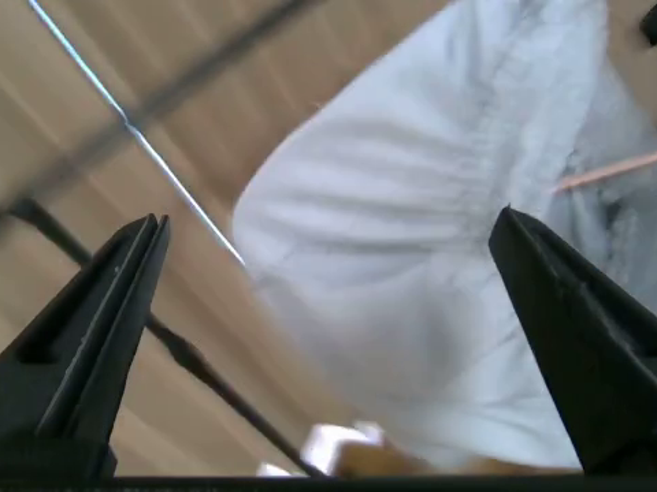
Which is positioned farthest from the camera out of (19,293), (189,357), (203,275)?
(203,275)

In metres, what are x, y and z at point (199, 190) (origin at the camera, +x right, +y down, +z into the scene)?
(-0.240, -0.103, 0.806)

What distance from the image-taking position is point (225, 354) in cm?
101.5

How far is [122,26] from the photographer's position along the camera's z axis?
67.5 centimetres

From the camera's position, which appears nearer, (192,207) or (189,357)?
(189,357)

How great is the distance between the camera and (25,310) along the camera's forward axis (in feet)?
2.490

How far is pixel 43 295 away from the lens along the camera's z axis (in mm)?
771

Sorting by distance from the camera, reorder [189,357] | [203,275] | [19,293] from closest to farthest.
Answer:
[189,357] < [19,293] < [203,275]

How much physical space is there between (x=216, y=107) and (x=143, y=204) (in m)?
0.219

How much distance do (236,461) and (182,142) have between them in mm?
845

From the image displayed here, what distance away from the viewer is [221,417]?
1059mm

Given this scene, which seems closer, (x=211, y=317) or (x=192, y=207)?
(x=192, y=207)

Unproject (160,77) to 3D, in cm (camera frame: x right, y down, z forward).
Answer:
(-28.3, -28.5, 73.0)

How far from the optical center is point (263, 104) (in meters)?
0.819

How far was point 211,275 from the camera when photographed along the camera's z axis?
0.899 meters

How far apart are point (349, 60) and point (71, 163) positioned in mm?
534

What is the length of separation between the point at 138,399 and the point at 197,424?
0.174m

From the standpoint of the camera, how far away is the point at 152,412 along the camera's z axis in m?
0.969

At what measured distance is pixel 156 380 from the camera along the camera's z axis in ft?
3.118

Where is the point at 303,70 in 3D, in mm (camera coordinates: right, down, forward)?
(-49, -326, 824)

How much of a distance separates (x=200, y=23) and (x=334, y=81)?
0.267 m

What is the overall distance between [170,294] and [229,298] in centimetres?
12.1

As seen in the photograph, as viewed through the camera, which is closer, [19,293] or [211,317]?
[19,293]
